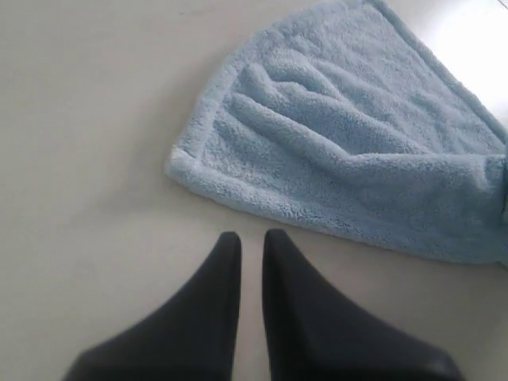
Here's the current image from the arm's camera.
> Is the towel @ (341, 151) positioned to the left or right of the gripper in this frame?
Right
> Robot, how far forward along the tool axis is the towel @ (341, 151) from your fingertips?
179 mm
